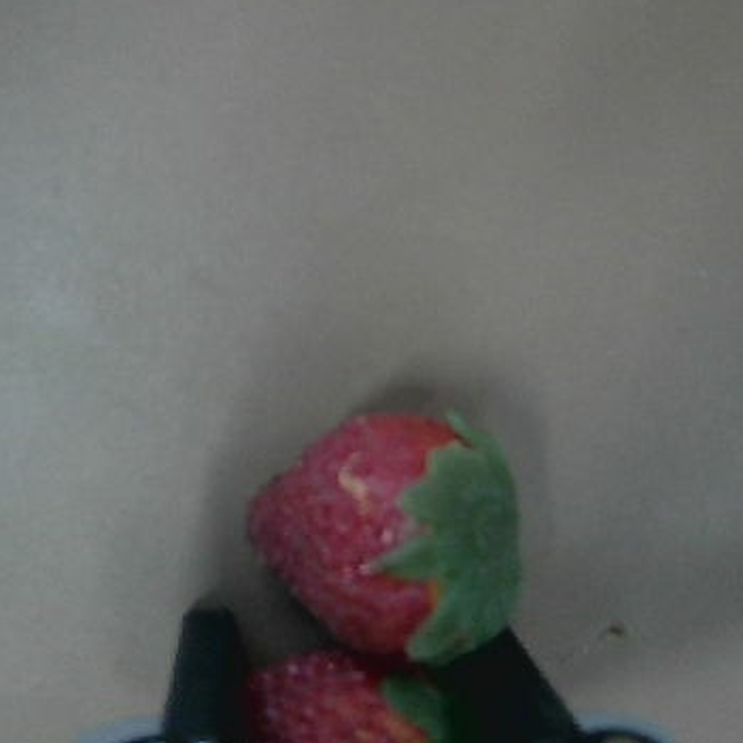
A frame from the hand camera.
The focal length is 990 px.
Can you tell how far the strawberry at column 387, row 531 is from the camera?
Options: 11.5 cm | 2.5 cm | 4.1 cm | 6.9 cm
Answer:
11.5 cm
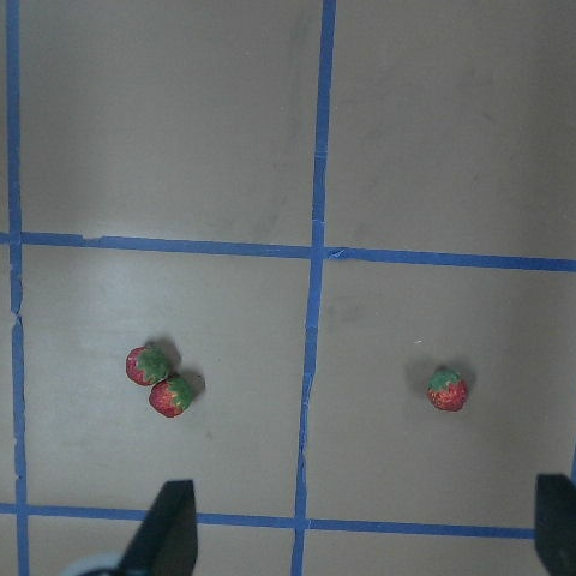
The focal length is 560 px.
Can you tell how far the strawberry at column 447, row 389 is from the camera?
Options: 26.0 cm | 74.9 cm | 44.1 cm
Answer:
44.1 cm
